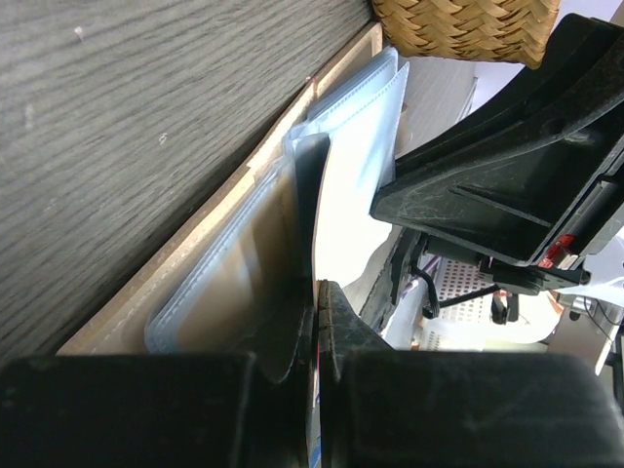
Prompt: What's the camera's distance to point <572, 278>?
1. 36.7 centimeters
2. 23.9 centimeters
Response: 1

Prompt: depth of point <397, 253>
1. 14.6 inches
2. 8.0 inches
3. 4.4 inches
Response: 1

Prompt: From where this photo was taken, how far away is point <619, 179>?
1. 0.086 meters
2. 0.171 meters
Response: 2

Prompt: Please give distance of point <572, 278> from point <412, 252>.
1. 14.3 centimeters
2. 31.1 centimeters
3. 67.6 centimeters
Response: 1

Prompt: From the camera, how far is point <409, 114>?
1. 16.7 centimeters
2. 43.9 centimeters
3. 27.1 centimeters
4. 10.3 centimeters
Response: 3

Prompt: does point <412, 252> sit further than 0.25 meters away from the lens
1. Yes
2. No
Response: 1

